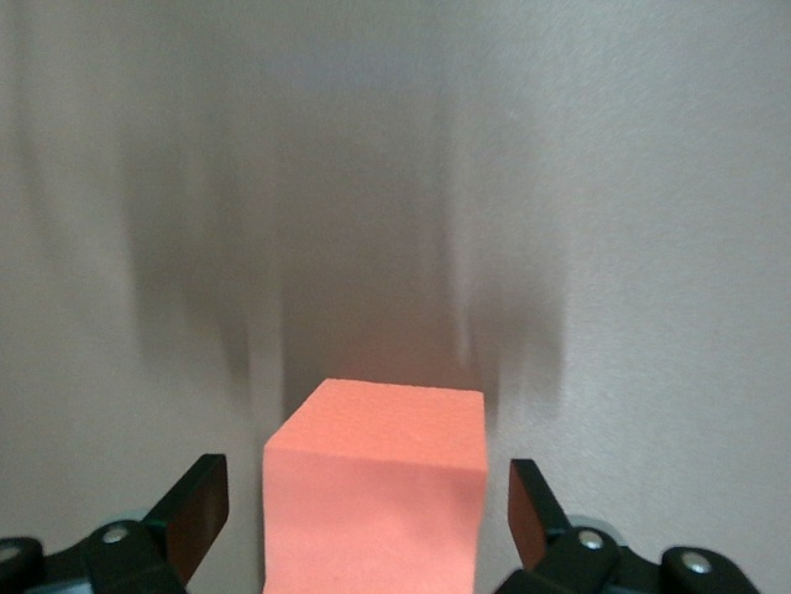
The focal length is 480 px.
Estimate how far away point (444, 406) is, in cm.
15.7
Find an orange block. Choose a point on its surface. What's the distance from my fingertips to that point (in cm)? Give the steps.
Where the fingertips would meet: at (369, 483), depth ~ 16.4 cm
Orange block: at (375, 469), depth ~ 11.7 cm
Ahead = object depth - fingertip depth = 11.7 - 16.4 = -4.7 cm
Right of the fingertips ~ 0.4 cm
Down from the fingertips ~ -2.1 cm
Total distance = sqrt(ahead**2 + right**2 + down**2) = sqrt((-4.7)**2 + 0.4**2 + (-2.1)**2) = 5.2 cm
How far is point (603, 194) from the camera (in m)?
0.158
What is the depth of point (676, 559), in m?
0.097
